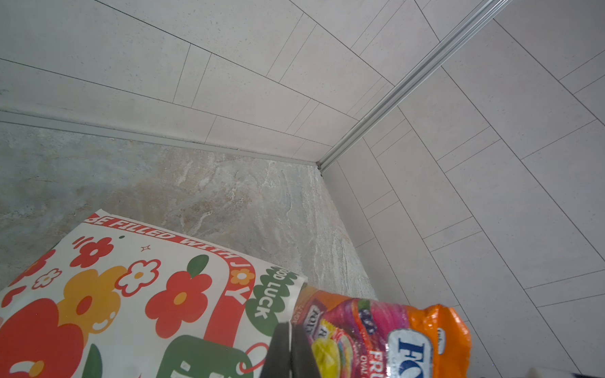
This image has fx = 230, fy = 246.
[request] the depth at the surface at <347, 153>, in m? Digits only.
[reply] 0.87
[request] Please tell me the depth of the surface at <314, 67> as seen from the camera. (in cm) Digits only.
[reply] 54
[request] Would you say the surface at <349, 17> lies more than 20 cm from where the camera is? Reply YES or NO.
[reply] YES
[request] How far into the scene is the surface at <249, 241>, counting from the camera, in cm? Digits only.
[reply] 49
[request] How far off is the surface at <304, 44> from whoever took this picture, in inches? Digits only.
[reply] 19
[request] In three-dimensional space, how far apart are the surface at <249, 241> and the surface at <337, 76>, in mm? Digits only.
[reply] 430
